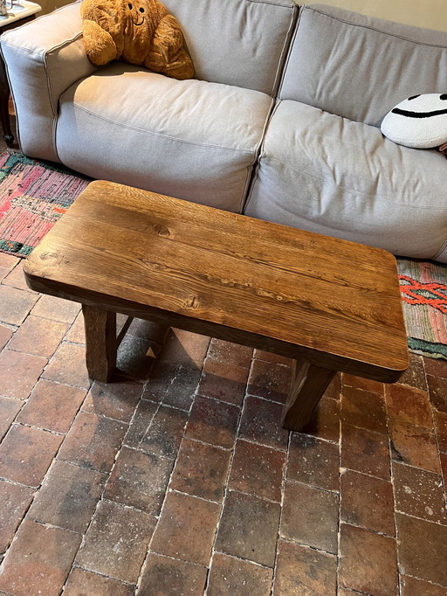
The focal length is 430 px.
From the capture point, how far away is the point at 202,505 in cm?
130

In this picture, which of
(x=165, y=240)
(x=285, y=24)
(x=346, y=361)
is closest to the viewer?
(x=346, y=361)

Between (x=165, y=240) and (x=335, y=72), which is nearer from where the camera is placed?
(x=165, y=240)

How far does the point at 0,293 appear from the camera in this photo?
1757 millimetres

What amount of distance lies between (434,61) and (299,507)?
94.4 inches

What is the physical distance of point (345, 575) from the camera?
122 cm

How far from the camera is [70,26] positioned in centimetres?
213

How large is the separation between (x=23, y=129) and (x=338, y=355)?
6.77 feet

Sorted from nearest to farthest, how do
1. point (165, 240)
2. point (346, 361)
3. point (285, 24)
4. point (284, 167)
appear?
1. point (346, 361)
2. point (165, 240)
3. point (284, 167)
4. point (285, 24)

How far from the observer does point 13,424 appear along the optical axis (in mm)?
1382

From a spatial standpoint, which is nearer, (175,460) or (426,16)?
(175,460)

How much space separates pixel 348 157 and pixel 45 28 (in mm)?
1558

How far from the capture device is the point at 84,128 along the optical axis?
6.99 ft

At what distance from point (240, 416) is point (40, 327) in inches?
32.8

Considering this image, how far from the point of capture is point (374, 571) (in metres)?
1.24

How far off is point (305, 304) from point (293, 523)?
663 mm

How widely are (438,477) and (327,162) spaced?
1.40m

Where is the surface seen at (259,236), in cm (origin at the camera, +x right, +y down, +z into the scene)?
(12, -20, 143)

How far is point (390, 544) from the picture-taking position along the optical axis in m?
1.29

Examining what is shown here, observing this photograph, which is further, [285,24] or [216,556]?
[285,24]

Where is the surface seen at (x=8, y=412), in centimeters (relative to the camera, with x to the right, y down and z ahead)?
(-70, 37, 141)

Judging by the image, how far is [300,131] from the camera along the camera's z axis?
7.04 feet

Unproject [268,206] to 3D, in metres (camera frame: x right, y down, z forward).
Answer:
(0.23, -0.46, 2.21)
